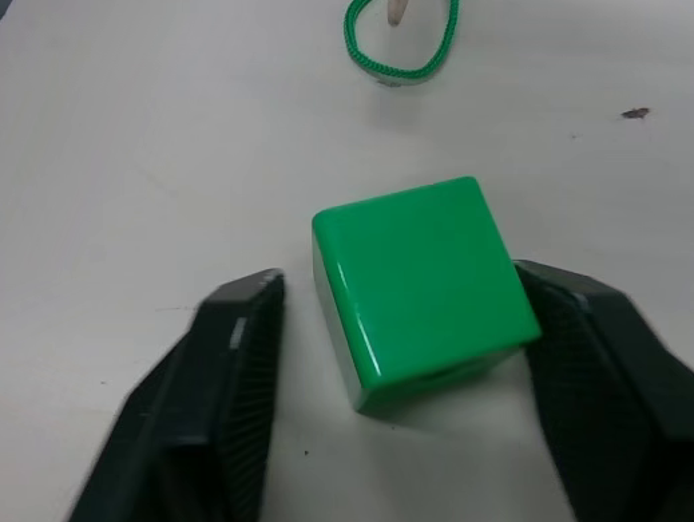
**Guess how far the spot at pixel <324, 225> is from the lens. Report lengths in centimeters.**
Roughly 8.6 centimeters.

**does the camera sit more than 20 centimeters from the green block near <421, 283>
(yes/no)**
no

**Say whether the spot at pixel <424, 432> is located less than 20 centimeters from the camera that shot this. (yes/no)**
yes

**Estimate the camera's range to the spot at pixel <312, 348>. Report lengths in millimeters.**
I'd estimate 98 millimeters.

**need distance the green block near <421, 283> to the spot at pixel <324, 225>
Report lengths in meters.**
Roughly 0.018 meters.

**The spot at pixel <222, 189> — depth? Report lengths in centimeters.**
It's about 11.3 centimeters away.

